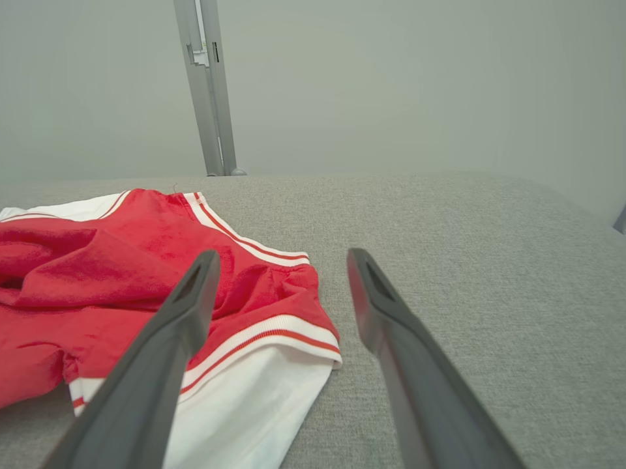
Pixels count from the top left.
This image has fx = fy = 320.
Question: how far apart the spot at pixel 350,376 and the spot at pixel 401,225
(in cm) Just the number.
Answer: 17.1

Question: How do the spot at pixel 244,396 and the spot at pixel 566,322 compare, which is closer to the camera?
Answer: spot at pixel 244,396

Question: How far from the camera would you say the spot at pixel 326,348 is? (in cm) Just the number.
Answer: 18.0

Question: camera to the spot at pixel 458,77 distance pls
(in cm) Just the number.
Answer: 65.5

